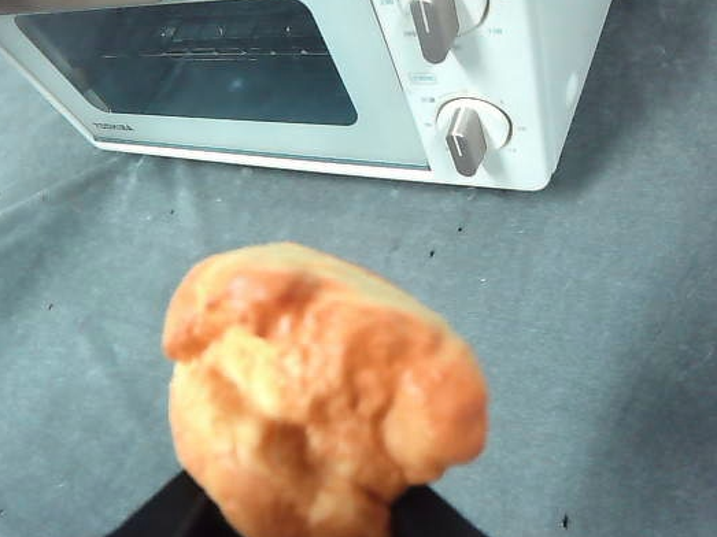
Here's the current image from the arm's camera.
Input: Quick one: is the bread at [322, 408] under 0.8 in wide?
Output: no
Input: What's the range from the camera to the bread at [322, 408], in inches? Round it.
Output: approx. 3 in
